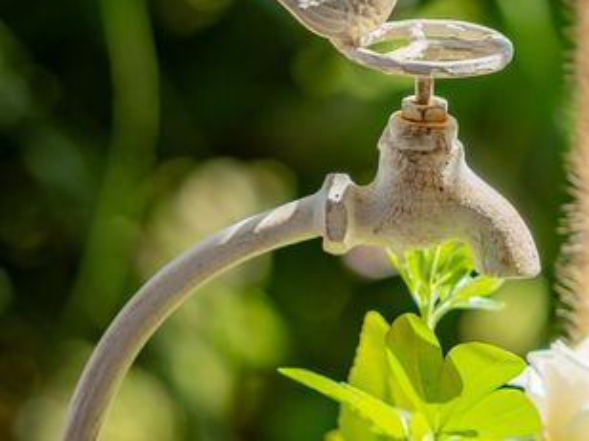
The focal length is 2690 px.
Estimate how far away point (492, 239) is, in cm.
88.9
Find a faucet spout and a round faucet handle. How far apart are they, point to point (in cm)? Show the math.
Faucet spout: at (429, 199), depth ≈ 88.6 cm
Round faucet handle: at (433, 48), depth ≈ 90.4 cm
Gap in the image plane ≈ 4.9 cm
Depth gap = 90.4 − 88.6 = 1.8 cm
Total distance = √(gap in the image plane² + depth gap²) = √(4.9² + 1.8²) = 5.2 cm
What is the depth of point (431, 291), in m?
0.948
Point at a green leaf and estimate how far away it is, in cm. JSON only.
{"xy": [352, 401], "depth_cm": 89.6}
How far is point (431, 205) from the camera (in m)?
0.886
